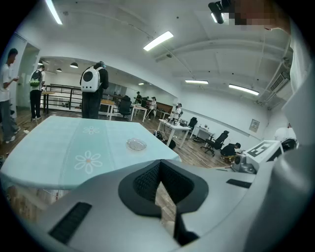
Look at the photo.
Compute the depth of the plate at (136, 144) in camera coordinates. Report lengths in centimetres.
about 57.3 centimetres
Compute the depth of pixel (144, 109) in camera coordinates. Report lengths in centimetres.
about 347.3 centimetres
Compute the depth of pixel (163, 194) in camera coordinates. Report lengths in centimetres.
about 88.4 centimetres
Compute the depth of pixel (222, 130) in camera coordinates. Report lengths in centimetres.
about 324.3 centimetres
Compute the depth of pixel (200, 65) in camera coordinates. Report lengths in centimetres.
about 247.4 centimetres
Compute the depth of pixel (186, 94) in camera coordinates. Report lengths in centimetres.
about 477.0 centimetres
